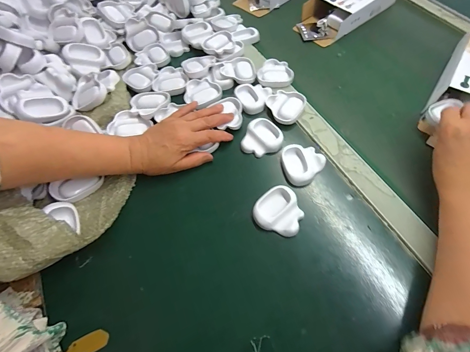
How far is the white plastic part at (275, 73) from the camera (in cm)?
50.5
